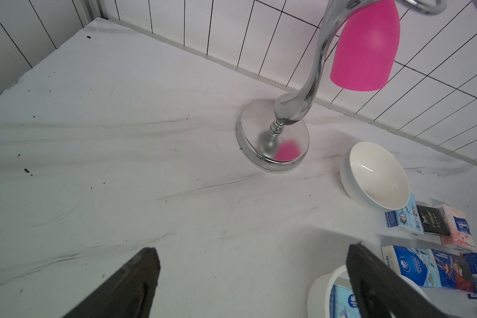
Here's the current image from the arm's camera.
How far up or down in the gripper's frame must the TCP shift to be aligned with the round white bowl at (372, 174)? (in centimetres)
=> The gripper should go 14.2 cm down.
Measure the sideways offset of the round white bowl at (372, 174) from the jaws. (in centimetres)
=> Estimate: 24.8 cm right.
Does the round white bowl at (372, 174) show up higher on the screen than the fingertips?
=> Yes.
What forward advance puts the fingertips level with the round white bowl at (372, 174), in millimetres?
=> Around 258 mm to go.
